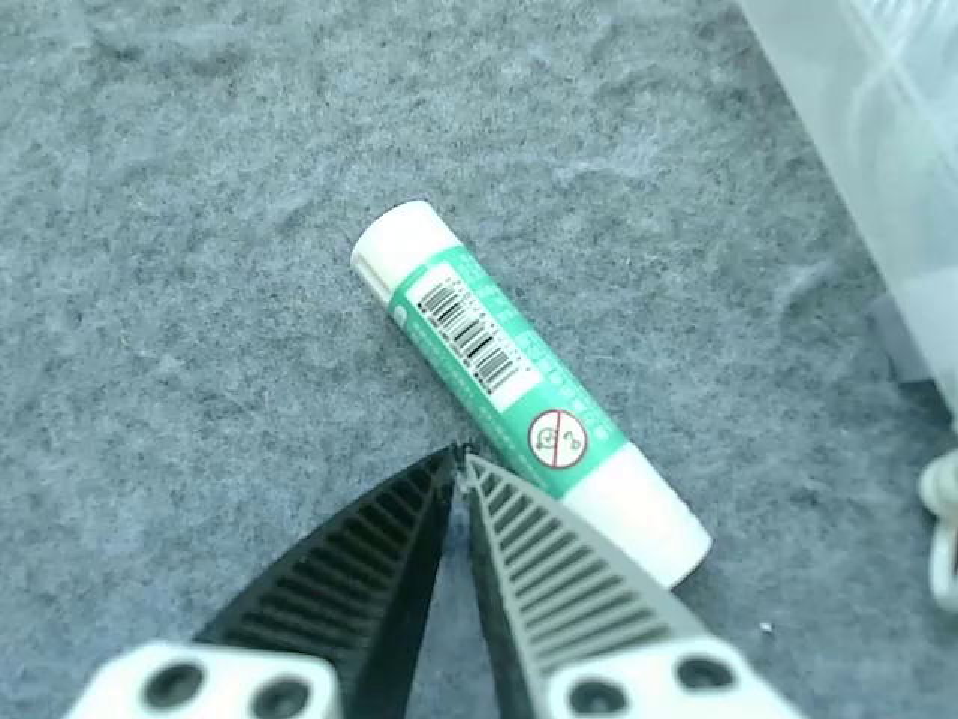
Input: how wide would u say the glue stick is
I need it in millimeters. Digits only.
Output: 19
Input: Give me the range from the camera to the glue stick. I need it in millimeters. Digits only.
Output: 118
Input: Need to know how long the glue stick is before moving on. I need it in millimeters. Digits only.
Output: 84
